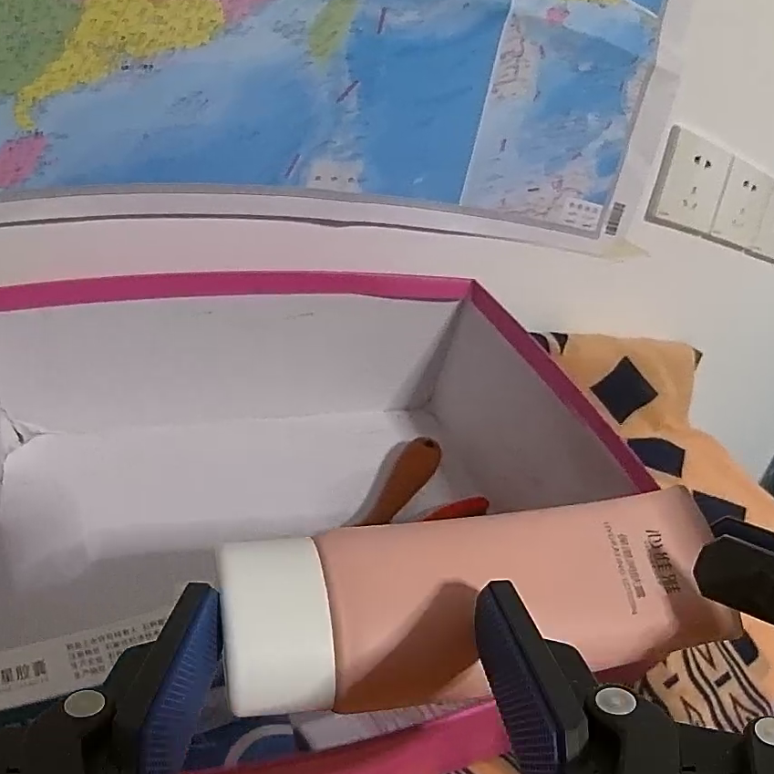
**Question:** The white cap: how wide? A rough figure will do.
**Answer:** About 2 centimeters

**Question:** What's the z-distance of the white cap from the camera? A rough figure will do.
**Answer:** About 12 centimeters

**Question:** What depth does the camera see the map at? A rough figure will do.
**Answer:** About 25 centimeters

